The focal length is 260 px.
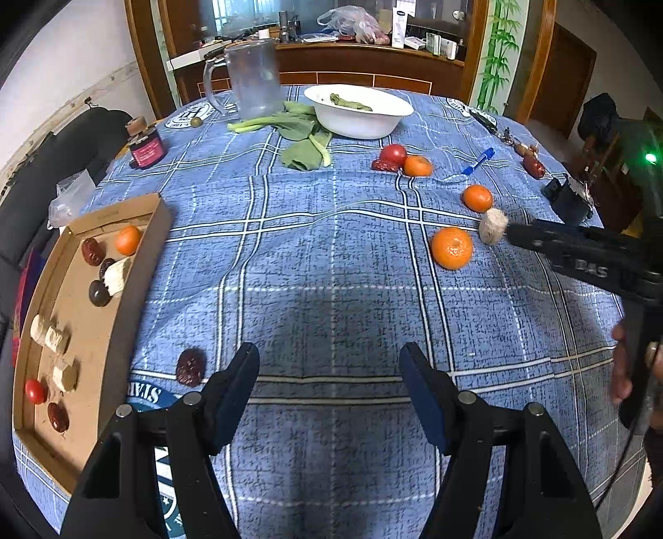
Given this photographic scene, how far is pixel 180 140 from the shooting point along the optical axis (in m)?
0.35

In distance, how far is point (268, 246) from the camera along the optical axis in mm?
204

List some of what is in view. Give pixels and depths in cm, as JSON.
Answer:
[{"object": "cardboard tray", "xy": [137, 274], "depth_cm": 17.3}, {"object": "small jar", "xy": [146, 149], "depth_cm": 28.7}, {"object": "dark date", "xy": [191, 367], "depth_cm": 14.7}]

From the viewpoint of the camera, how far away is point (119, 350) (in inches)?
5.56

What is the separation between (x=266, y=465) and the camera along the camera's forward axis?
12.4 centimetres

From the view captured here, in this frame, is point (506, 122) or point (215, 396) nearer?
point (215, 396)

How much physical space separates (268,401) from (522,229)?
22.2 centimetres

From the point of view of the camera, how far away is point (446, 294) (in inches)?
7.44

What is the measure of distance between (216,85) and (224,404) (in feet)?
3.90

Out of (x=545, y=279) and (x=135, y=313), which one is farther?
(x=545, y=279)

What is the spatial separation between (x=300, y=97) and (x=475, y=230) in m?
0.41

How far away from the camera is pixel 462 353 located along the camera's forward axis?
0.533 ft

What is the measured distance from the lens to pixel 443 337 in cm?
17.0

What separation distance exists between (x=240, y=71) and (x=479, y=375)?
18.20 inches

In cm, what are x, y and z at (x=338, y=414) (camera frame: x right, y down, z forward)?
(0.5, 8.5, 14.3)

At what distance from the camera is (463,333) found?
6.73 inches

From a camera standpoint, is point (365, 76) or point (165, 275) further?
point (365, 76)

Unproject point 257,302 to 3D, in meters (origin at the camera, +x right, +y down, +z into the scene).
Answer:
(-0.054, 0.018, 0.184)
